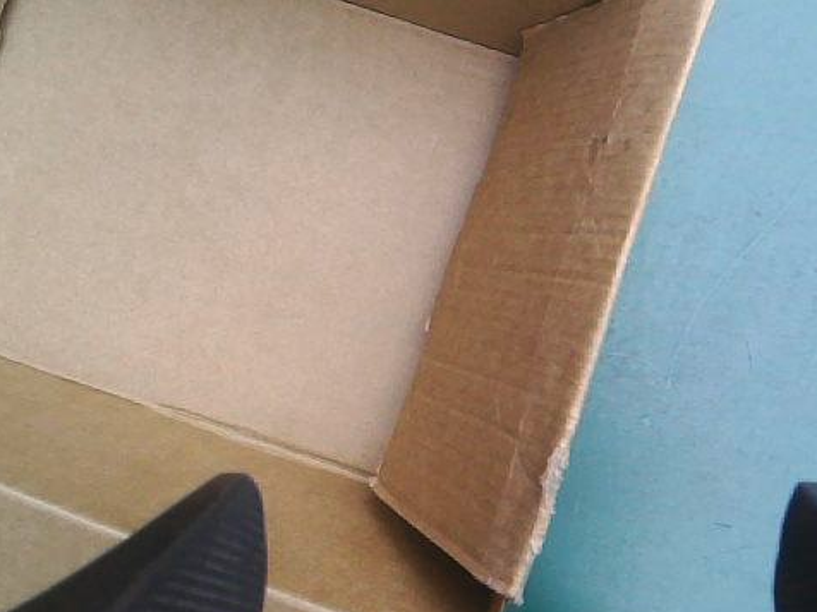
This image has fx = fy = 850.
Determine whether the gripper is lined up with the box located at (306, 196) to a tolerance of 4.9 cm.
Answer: No.
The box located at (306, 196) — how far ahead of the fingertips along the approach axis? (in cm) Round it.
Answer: Still 22 cm.
